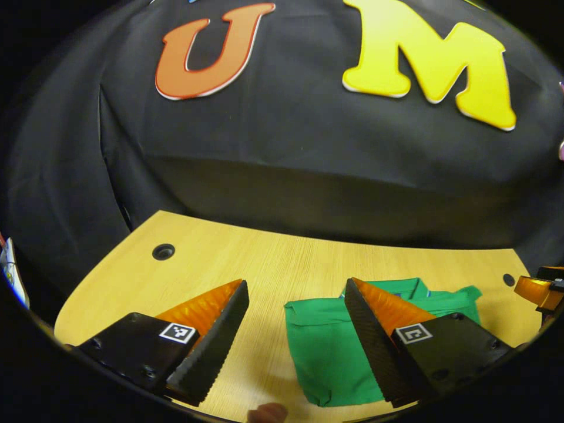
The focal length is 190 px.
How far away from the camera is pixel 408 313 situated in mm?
72

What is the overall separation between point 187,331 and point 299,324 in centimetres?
23.1

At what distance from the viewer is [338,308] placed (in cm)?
25.2

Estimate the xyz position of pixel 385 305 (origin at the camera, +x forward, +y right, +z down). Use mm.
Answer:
(87, 60, 64)

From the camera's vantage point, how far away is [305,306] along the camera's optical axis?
0.859 ft

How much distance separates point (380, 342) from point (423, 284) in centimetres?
33.3

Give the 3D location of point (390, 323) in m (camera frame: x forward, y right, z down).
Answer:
(0.068, 0.054, 0.066)

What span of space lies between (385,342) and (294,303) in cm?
23.9

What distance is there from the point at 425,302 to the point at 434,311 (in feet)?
0.098

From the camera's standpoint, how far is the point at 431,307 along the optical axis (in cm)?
21.4

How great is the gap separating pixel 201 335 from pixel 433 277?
0.439 metres

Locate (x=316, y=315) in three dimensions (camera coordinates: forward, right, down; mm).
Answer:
(246, 49, 183)

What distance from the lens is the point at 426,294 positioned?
0.249 m

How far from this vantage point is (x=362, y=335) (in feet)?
0.274

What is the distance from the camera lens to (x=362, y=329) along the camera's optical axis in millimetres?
86

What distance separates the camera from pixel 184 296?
0.275 meters

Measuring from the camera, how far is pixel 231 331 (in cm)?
8.8

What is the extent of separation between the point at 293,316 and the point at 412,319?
226mm
